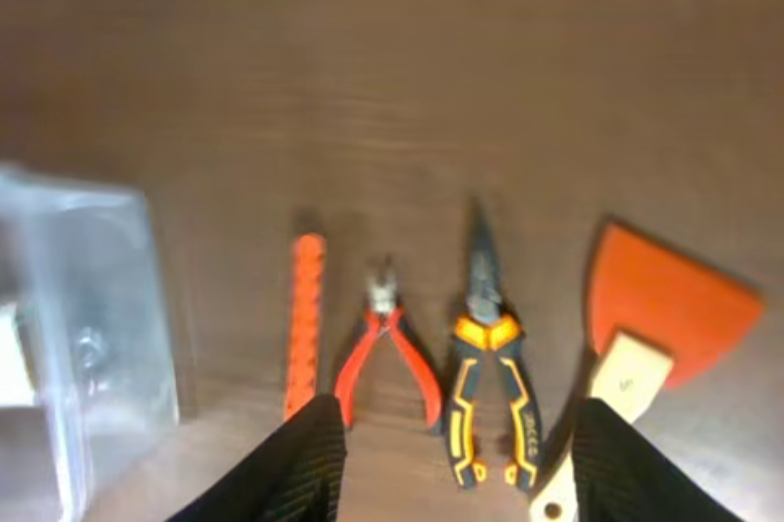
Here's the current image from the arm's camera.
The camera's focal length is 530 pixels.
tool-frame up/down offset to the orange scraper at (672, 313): down by 3.9 inches
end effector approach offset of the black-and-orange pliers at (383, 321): 7.7 inches
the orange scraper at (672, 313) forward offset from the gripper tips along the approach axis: 7.2 inches
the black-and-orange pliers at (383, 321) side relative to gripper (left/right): left
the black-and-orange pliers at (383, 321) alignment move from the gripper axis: left by 1.7 inches; down by 4.5 inches
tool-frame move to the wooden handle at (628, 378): right by 4.0 inches; down by 5.3 inches; forward by 6.7 inches
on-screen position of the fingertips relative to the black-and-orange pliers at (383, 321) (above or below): below
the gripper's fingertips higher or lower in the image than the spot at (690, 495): higher
